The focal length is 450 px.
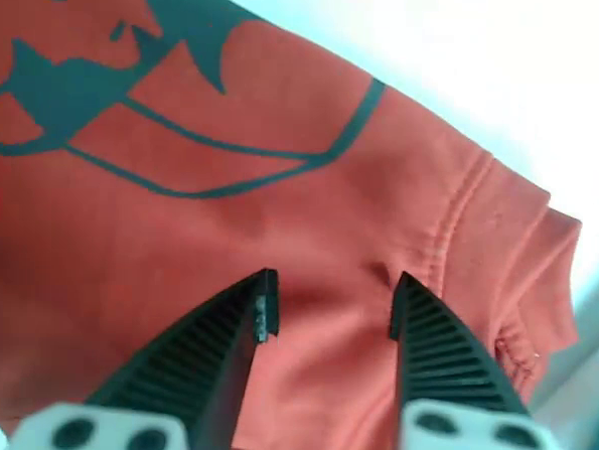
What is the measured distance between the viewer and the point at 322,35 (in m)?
0.128

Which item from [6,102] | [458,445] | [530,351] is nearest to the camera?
[458,445]

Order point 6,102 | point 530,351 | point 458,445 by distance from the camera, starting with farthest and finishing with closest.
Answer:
1. point 530,351
2. point 6,102
3. point 458,445

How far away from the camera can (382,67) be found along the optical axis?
13.1 centimetres

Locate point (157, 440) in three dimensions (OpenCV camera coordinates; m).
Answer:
(-0.023, 0.034, 0.073)

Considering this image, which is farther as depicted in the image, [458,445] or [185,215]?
[185,215]

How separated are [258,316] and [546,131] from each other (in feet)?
0.333

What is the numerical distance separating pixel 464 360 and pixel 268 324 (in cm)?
5.2

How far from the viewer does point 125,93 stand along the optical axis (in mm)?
125

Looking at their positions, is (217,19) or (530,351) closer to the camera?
(217,19)

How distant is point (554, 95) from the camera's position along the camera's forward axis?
0.438 ft

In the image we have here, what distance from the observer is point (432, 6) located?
12.6 centimetres

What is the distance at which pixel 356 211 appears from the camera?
135 mm

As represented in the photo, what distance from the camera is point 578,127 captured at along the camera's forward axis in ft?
0.447

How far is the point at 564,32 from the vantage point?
128 mm

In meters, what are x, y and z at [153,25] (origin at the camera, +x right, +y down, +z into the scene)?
(-0.039, -0.053, 0.122)

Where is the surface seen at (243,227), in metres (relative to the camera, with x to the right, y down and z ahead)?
(-0.017, 0.001, 0.135)

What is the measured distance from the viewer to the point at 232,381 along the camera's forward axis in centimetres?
10.0

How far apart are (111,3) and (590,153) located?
145mm

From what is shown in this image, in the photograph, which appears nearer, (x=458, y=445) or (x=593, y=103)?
(x=458, y=445)

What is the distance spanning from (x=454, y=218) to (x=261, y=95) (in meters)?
0.067

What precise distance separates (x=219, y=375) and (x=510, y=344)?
0.337 feet
